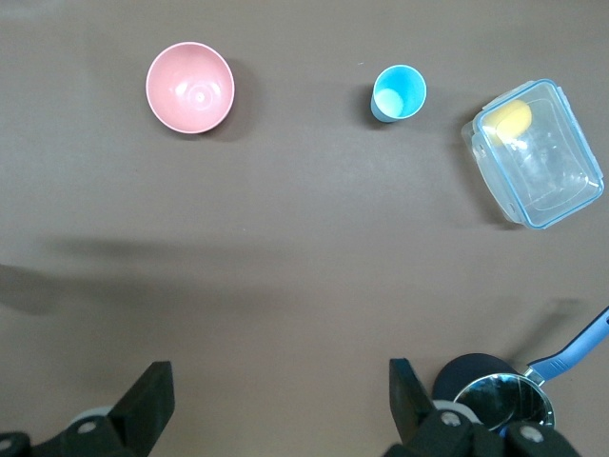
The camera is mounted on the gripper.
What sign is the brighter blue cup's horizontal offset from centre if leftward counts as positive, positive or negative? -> negative
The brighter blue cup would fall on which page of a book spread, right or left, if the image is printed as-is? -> right
